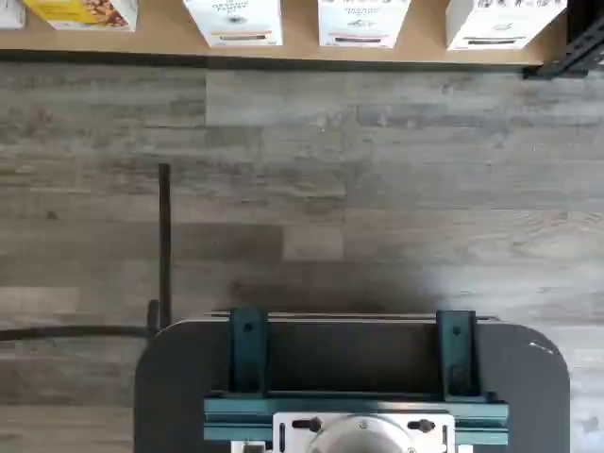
### Which is farther from the spot the photo was taken from, the point at (380, 174) or the point at (557, 410)?
The point at (380, 174).

### How far does the point at (380, 174) sit from the point at (435, 295)?
0.23 m.

### How far away from the viewer does the point at (167, 77) sit?
1.00 m.

### How far does the point at (148, 133) lie from the point of view of this shot?
1.00 m.

### Depth estimate for the point at (53, 407), please.
1.01 m.

### Next, the distance between the point at (53, 407) and the point at (557, 410).
0.82 m.

### Could you tell me how far apart the point at (167, 77) and the point at (148, 133) really are?
0.10 m.

